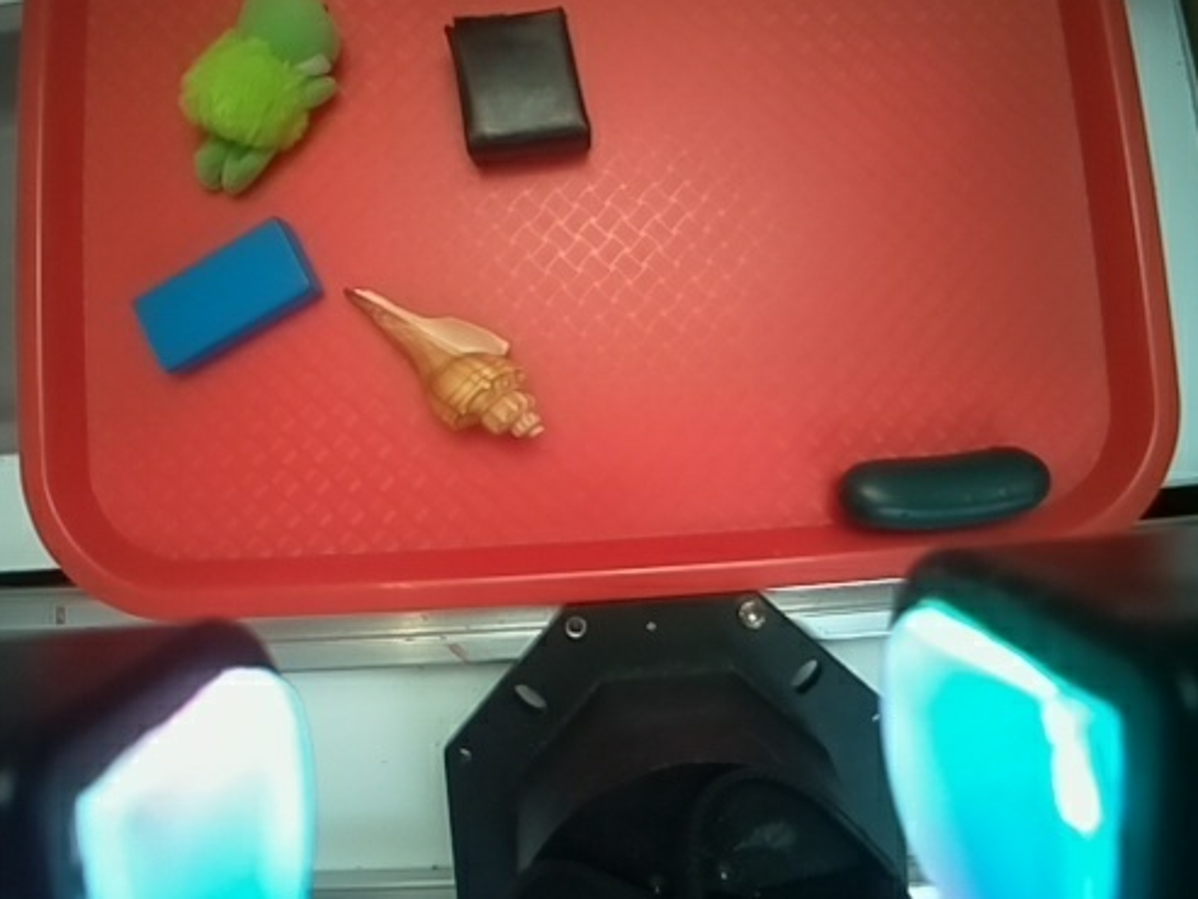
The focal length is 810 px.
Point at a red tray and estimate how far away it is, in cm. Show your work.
Location: (1033, 83)
Opposite edges: (20, 216), (1147, 167)
Apparent span = sqrt((1147 - 20)^2 + (216 - 167)^2) = 1128 px
Actual span: about 40.9 cm
Depth = focal length * actual span / apparent span = 810 * 40.9 / 1128 = 29.4 cm
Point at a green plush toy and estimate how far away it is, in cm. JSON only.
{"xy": [258, 81], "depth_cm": 25.9}
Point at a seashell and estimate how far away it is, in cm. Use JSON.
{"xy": [453, 368], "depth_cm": 25.5}
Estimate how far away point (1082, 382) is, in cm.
29.2
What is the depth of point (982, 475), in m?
0.266
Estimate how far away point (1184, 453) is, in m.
0.297
